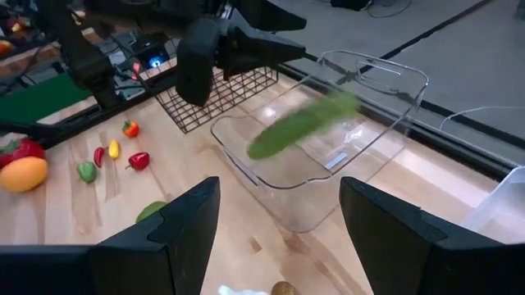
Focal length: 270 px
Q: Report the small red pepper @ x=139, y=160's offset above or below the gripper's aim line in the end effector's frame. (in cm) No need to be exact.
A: 13cm down
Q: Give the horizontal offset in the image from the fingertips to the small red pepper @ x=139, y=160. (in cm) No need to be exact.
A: 23cm to the left
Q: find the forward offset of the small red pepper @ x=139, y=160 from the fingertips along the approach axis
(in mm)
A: about 338mm
